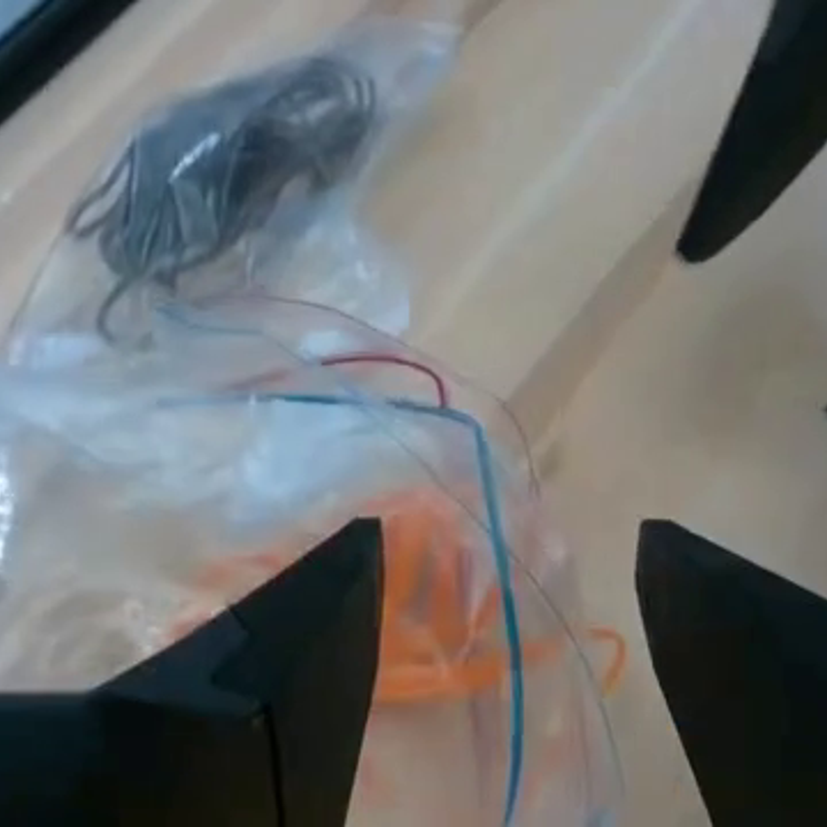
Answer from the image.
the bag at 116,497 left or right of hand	left
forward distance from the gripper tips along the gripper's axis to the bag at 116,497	97 mm
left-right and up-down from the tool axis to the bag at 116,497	left 98 mm, then down 38 mm
